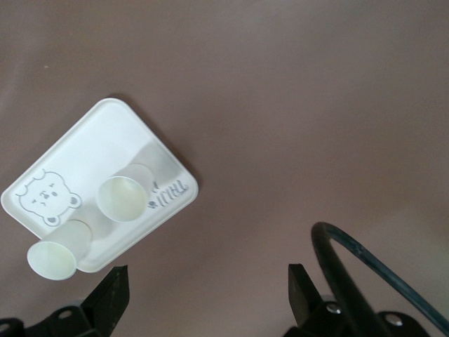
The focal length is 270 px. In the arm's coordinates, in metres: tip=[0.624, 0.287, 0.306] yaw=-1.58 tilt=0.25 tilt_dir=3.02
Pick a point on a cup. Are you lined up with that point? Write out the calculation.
Cup: at (53, 258)
Going straight down, the gripper lands at: (222, 139)
Offset right in the picture: about -0.266 m
Offset up in the picture: about -0.165 m
Picture right, in the arm's axes = (cos(yaw), sin(yaw)) = (cos(-1.58), sin(-1.58)) = (-0.009, -1.000)
Picture up, in the arm's axes = (-sin(yaw), cos(yaw)) = (1.000, -0.009)
Move = offset right * picture right + offset up * picture up = -0.266 * (-0.009, -1.000) + (-0.165) * (1.000, -0.009) = (-0.163, 0.267) m
Goal = tip + move = (0.624, 0.287) + (-0.163, 0.267) = (0.461, 0.554) m
Distance to move = sqrt((-0.163)^2 + 0.267^2) = 0.313 m
Lined up (within 0.02 m)? 0.313 >= 0.02, so no
